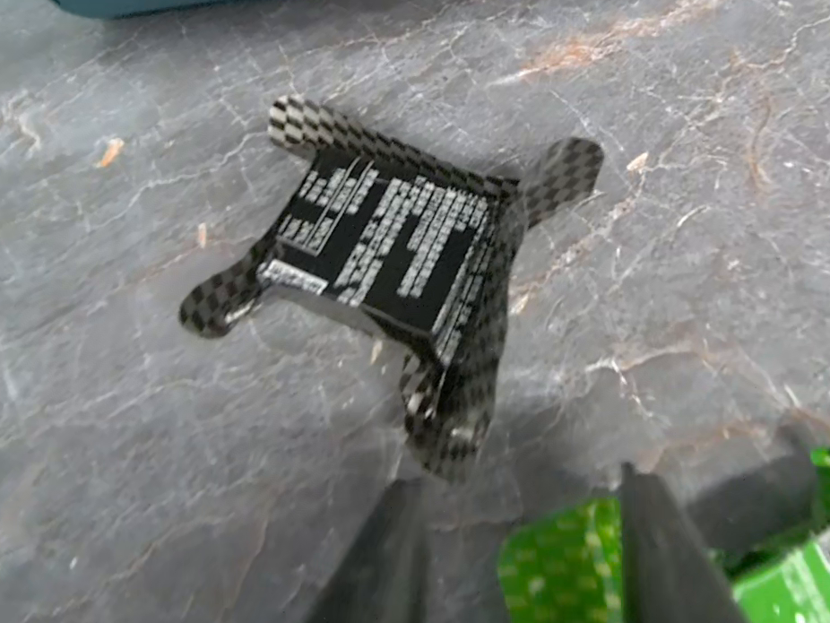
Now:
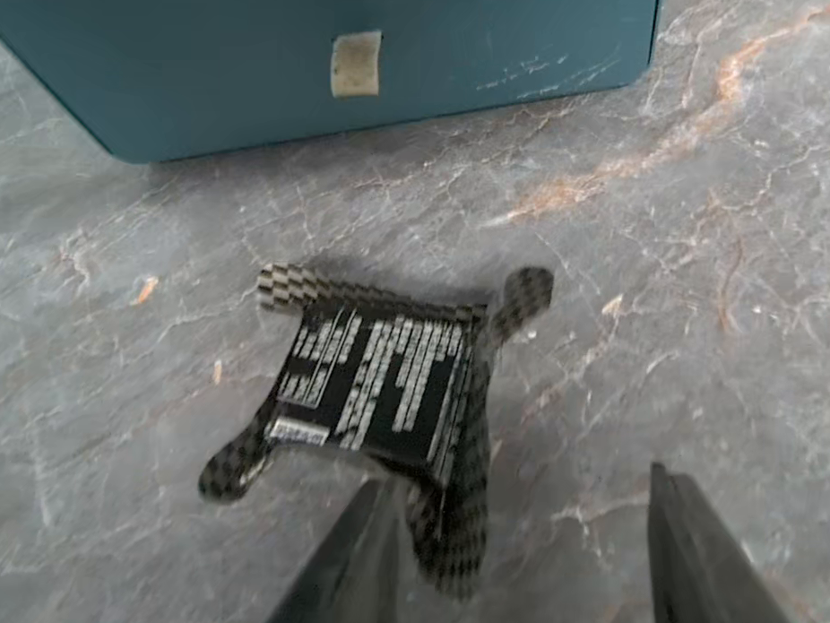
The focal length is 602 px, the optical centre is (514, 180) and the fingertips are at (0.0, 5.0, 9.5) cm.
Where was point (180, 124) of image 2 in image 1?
out of view
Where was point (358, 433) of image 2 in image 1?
[360, 290]
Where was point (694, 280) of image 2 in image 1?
[721, 136]
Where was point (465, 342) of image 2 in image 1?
[490, 217]
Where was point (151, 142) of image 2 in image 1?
out of view
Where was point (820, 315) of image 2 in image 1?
out of view
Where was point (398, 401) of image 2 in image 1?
[407, 264]
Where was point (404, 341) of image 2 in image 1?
[423, 203]
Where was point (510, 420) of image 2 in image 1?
[535, 276]
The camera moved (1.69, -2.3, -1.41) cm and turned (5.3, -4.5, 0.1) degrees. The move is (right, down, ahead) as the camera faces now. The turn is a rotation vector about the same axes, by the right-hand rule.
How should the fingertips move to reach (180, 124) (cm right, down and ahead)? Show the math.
Match in image 1: out of view, so can't triangulate
Depth by eye ≈ 18.5 cm
Right of the camera = (x - centre x) × depth / focal length = (180 - 514) × 18.5 / 602 = -10.3 cm
Down from the camera = (y - centre y) × depth / focal length = (124 - 180) × 18.5 / 602 = -1.7 cm
Offset = (right, down, depth) - fingertips = (-10.3, -1.7, 18.5) - (0.0, 5.0, 9.5) = (-10.3, -6.7, 9.0) cm
Is that point where the fingertips would close? no
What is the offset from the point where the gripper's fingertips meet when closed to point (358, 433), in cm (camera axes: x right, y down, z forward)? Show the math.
Match in image 1: (360, 290)
Lens distortion: small, but non-square pixels can throw off triangulation
Depth by eye ≈ 13.8 cm
Right of the camera ≈ -3.6 cm
Down from the camera ≈ 5.4 cm
Offset = (right, down, depth) - fingertips = (-3.6, 5.4, 13.8) - (0.0, 5.0, 9.5) = (-3.6, 0.4, 4.3) cm
Is that point where the fingertips would close? no
